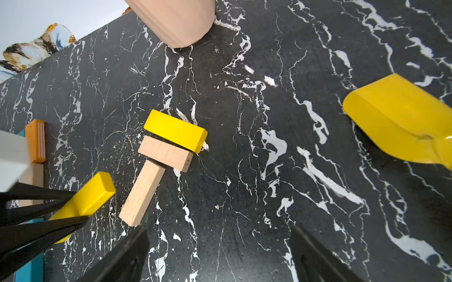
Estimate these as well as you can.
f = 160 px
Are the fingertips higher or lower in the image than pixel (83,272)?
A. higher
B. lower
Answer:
A
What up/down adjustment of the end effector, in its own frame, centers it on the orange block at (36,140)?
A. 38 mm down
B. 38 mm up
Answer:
A
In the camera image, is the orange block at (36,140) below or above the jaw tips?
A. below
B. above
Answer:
B
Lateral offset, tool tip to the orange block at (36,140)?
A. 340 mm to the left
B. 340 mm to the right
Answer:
A
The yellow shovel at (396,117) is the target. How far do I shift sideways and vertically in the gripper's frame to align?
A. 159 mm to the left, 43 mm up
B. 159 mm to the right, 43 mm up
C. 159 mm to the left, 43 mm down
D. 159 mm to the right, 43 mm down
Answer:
B
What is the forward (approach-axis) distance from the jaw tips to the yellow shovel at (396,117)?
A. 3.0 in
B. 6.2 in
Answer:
A
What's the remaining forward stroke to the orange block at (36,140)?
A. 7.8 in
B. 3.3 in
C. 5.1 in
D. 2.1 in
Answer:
A
